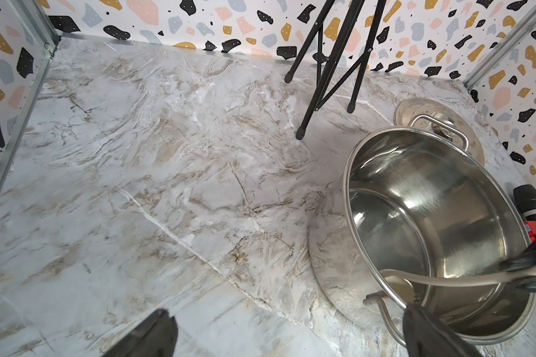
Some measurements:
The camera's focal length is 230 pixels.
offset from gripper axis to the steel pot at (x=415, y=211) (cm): right 24.8 / down 16.1
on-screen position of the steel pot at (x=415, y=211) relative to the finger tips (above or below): above
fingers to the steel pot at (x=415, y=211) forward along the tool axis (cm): 32.7
